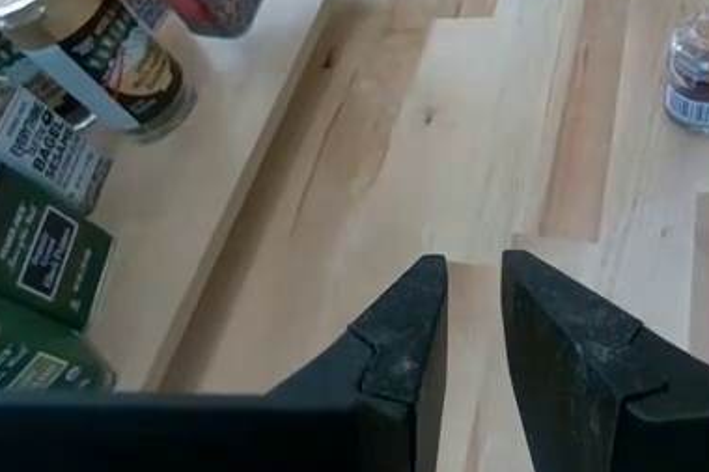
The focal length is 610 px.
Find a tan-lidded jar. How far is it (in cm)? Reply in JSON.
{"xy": [47, 2], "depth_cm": 29.2}
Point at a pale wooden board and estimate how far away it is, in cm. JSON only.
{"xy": [180, 178], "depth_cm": 35.3}
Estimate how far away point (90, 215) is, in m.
0.356
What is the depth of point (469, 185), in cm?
34.6
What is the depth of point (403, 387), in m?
0.060
